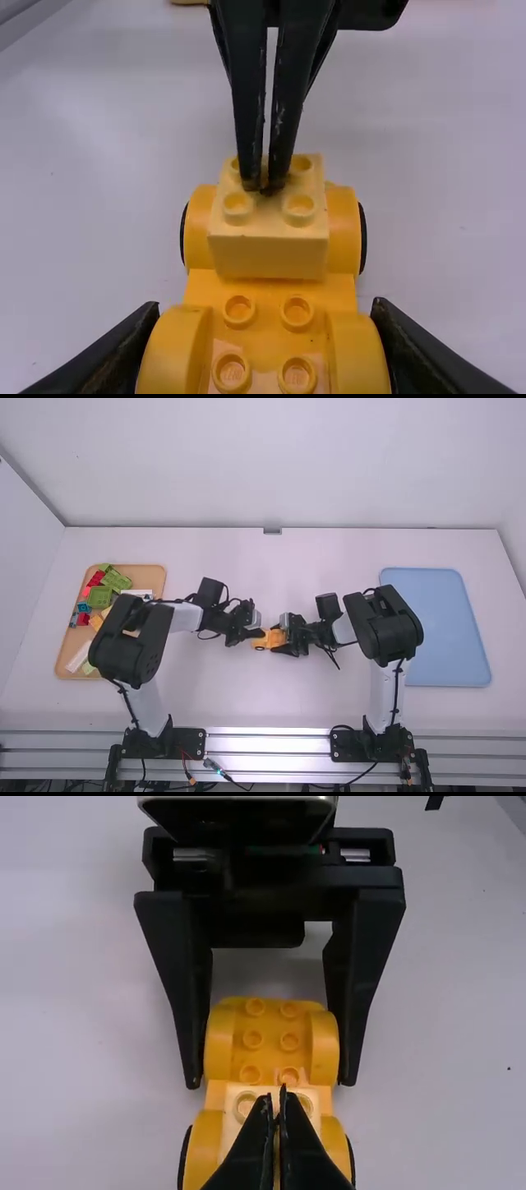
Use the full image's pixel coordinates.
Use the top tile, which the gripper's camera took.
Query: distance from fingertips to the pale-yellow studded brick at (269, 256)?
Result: 22 millimetres
